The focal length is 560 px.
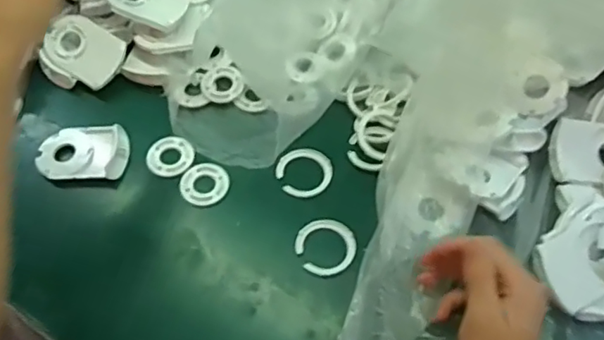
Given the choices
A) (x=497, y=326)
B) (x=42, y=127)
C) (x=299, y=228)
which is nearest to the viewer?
(x=497, y=326)

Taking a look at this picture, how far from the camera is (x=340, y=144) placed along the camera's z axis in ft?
1.828

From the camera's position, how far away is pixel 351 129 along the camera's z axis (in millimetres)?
565

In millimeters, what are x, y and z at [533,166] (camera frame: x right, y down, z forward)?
(219, -3, 534)

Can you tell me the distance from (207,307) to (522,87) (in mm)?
359

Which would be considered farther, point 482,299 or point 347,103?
point 347,103

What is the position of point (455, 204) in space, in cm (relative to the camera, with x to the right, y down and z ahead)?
(13.5, 3.1, 49.4)

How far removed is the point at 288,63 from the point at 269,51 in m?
0.026

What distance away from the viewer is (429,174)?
1.671 ft

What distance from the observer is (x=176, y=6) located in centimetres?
59.6

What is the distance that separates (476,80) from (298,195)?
20.2cm

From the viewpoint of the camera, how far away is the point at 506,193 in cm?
50.2

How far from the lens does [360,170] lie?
54.5cm

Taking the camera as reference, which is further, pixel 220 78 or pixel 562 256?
pixel 220 78

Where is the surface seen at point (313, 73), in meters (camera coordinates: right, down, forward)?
(0.012, -0.100, 0.589)

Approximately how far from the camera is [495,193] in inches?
19.55

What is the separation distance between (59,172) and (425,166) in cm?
34.2

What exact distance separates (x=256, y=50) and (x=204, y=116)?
91 mm

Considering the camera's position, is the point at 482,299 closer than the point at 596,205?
Yes

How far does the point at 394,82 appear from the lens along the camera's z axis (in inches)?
22.48

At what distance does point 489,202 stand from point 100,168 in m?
0.360

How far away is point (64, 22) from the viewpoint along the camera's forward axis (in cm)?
59.2

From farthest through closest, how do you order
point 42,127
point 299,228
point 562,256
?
point 42,127 → point 299,228 → point 562,256
